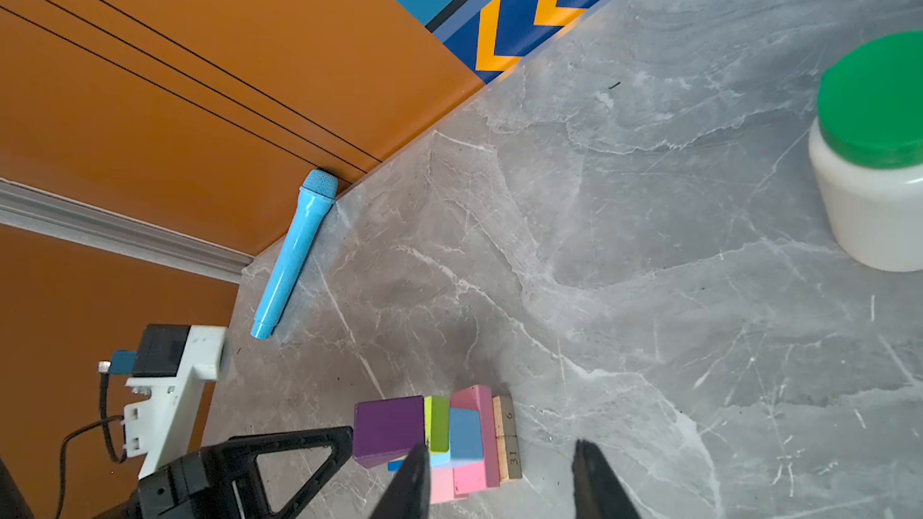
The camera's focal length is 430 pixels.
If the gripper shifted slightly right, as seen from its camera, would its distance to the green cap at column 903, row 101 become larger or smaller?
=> smaller
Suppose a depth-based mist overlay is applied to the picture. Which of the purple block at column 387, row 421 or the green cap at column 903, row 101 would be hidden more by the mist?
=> the purple block
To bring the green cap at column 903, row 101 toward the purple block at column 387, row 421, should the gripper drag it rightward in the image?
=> no
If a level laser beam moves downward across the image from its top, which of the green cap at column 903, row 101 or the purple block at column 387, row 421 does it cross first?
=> the green cap
